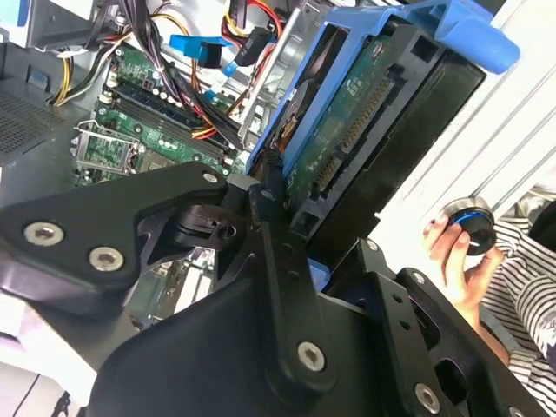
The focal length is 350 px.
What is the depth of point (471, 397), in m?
0.084
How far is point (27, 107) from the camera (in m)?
0.357
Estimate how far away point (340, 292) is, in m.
0.112
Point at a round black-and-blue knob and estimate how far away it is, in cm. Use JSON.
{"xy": [470, 221], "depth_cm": 44.0}
